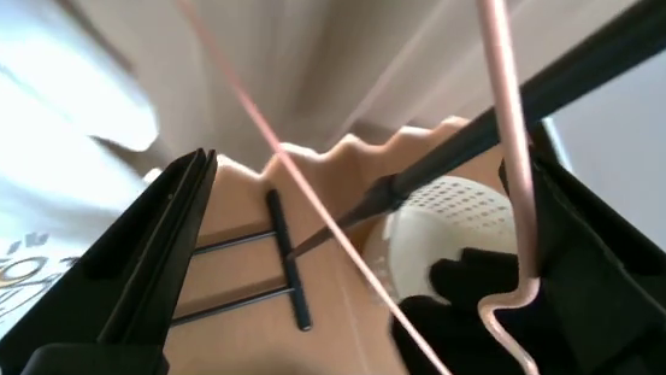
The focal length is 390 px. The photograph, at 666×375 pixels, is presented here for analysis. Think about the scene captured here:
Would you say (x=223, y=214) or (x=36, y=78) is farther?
(x=223, y=214)

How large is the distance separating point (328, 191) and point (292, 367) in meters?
0.509

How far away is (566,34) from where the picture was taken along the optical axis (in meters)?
0.807

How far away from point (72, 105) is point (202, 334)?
33.08 inches

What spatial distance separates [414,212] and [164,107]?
80.7 cm

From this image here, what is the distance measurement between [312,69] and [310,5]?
0.200 metres

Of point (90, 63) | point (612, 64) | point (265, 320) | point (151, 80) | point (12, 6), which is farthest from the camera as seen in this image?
point (265, 320)

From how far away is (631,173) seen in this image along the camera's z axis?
1.096 meters

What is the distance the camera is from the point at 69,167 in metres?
0.388

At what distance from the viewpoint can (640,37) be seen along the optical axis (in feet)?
0.427

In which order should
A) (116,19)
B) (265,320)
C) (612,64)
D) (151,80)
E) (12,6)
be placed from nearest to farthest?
(612,64) → (12,6) → (116,19) → (151,80) → (265,320)

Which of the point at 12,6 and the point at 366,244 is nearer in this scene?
the point at 12,6

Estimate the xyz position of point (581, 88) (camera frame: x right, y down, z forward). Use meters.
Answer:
(0.100, -0.040, 0.156)

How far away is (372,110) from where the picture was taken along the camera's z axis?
3.307ft

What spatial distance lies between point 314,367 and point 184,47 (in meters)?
0.883

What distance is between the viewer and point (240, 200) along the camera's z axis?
1.155 metres

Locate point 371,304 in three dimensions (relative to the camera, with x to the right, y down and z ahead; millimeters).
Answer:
(118, 343, 1160)

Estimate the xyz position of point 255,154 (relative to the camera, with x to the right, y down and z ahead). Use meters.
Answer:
(-0.213, -0.092, 1.111)

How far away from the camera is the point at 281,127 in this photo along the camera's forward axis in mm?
1021

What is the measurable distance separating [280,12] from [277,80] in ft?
0.683

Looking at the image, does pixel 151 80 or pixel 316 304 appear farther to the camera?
pixel 316 304

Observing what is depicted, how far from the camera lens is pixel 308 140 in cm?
115.4

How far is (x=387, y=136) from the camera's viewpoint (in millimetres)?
1300
